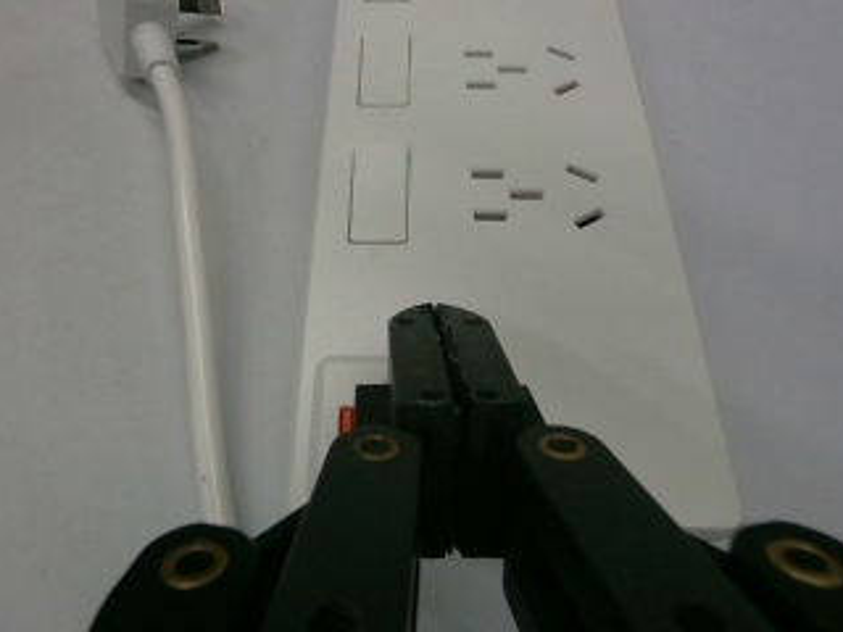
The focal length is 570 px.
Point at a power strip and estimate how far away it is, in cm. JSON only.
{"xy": [493, 217], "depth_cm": 13.6}
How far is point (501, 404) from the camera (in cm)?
7.3
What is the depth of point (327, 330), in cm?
12.3
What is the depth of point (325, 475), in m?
0.065
